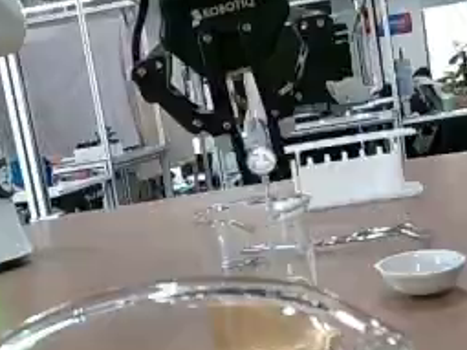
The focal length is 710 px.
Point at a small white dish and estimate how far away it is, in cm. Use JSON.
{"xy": [425, 272], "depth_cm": 53.9}
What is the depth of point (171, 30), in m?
0.38
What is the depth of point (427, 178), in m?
1.22
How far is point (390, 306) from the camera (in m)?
0.53
